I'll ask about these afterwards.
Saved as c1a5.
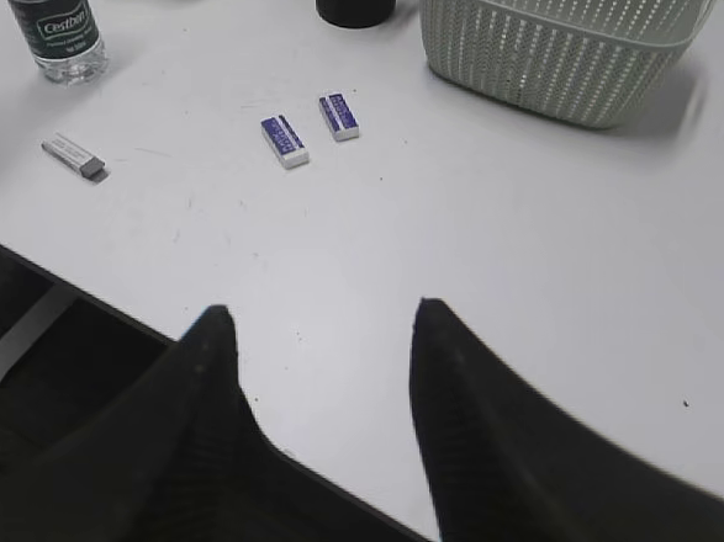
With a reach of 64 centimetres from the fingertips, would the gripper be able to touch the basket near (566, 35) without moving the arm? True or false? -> true
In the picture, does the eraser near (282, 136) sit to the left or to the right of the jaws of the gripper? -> left
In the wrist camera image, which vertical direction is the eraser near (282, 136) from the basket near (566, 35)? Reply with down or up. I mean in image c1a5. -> down
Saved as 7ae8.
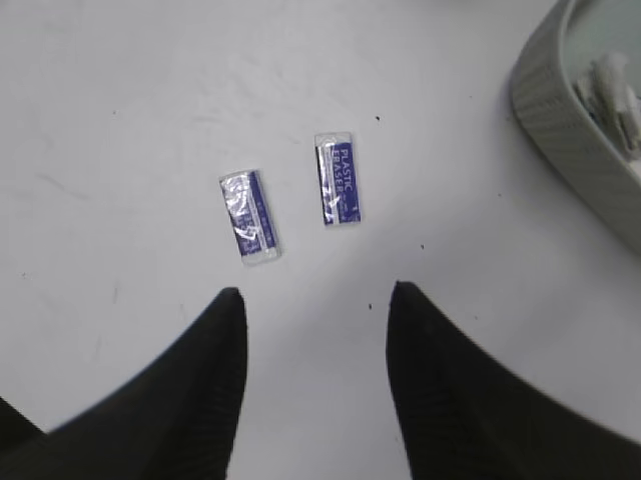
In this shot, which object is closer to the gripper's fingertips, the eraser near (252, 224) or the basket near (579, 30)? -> the eraser
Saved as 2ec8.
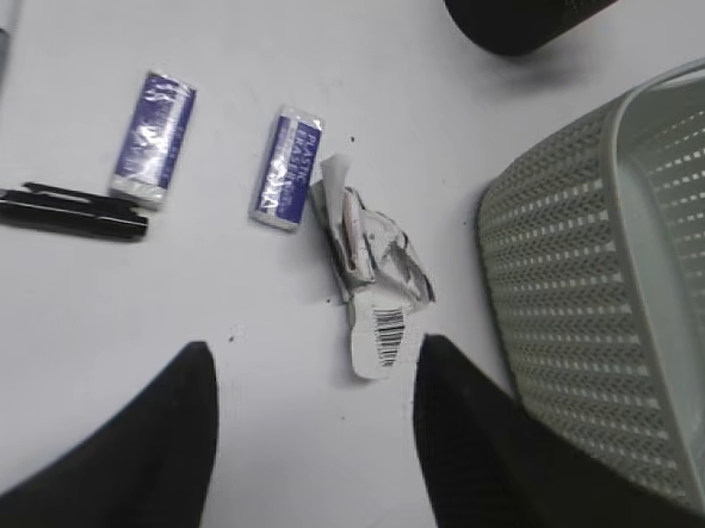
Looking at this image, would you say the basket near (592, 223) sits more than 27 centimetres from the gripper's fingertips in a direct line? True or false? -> false
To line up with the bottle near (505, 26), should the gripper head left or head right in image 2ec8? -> right
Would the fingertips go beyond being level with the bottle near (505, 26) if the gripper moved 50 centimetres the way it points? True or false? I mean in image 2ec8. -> true
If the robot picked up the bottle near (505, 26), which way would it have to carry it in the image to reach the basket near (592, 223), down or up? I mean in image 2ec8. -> down
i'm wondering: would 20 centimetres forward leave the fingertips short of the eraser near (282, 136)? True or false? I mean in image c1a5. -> true
